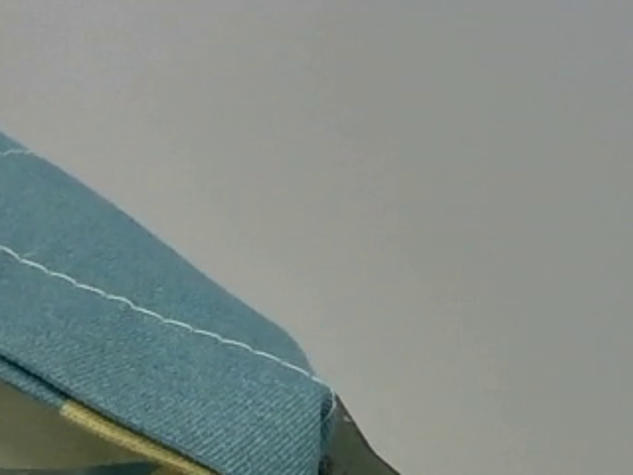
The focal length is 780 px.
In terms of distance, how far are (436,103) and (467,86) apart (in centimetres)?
2.2

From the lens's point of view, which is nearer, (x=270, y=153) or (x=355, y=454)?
(x=355, y=454)

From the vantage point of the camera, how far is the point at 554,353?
1.605 ft

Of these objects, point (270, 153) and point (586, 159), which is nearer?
point (586, 159)

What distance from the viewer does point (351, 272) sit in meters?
0.549

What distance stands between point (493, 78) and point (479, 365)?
187 millimetres

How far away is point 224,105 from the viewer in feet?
1.838

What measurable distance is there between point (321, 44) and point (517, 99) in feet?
0.431

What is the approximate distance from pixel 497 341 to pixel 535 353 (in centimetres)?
2.5

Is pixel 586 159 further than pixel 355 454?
Yes

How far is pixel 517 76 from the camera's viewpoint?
17.79 inches

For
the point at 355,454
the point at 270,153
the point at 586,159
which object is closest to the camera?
the point at 355,454

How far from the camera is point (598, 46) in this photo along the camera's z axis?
42.7 centimetres

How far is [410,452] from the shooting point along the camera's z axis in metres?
0.573

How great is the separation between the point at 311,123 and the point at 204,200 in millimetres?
117

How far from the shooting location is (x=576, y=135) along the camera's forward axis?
1.458 ft

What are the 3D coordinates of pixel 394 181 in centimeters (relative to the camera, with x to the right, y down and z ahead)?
(5.0, -3.6, 51.1)

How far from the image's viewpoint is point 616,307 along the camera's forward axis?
461mm

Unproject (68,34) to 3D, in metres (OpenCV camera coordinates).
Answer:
(-0.195, -0.158, 0.616)

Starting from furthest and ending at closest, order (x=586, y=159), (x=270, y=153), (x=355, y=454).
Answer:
(x=270, y=153) > (x=586, y=159) > (x=355, y=454)

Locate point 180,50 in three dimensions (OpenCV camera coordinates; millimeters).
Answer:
(-97, -133, 565)

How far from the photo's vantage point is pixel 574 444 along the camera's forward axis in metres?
0.501

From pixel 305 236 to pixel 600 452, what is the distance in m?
0.244
